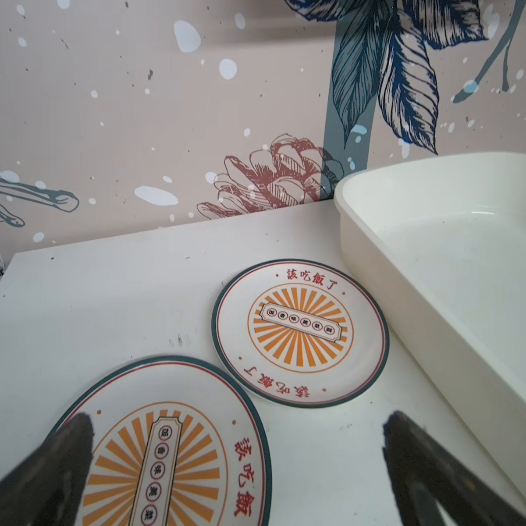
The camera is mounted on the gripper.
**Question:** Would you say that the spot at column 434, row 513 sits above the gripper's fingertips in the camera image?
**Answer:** no

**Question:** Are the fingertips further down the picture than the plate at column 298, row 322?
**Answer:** yes

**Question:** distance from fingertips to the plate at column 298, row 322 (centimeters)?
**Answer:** roughly 24.2 cm

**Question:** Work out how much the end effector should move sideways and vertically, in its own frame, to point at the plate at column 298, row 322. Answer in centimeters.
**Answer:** 7.2 cm to the right / 11.9 cm down

